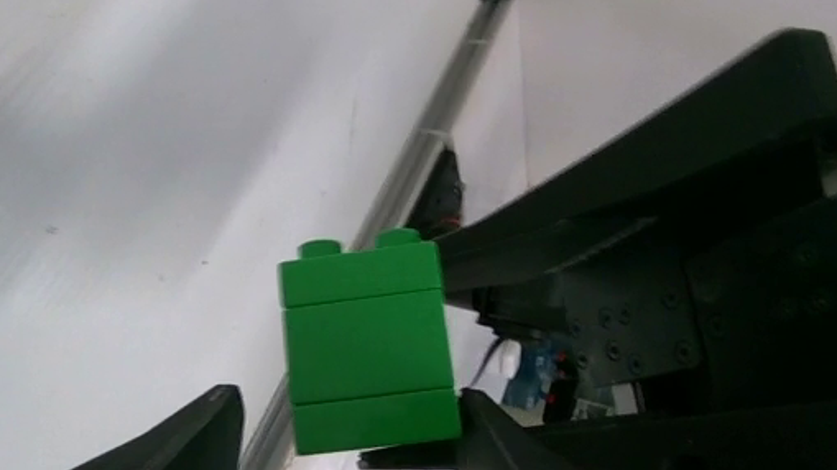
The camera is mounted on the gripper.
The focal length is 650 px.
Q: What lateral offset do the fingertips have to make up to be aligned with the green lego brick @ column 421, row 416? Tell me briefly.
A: Should be 0.018 metres right.
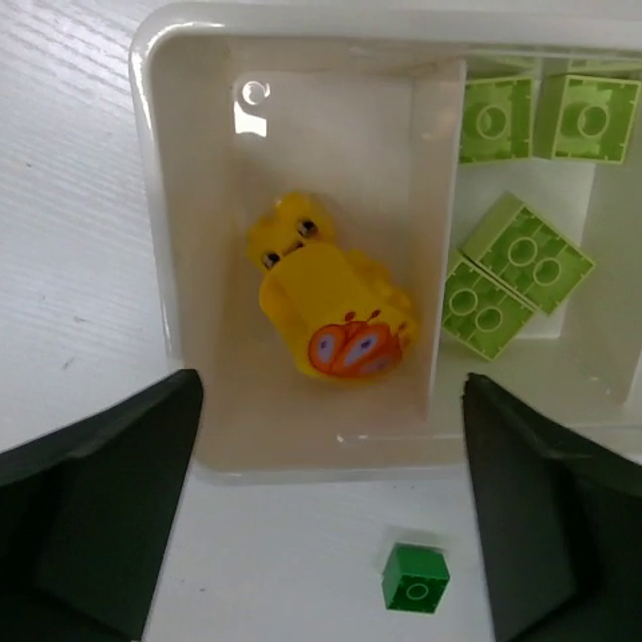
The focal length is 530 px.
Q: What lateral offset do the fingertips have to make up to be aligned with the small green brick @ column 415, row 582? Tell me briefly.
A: Should be 0.048 metres right.
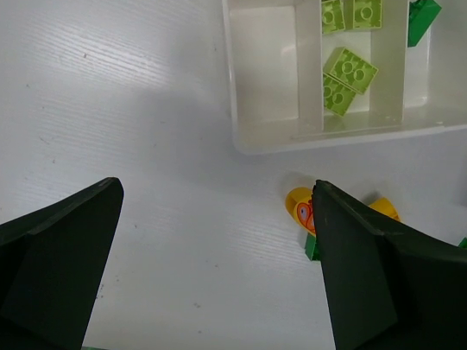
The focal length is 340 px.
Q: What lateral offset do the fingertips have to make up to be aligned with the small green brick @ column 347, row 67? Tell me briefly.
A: Should be 0.135 metres right.
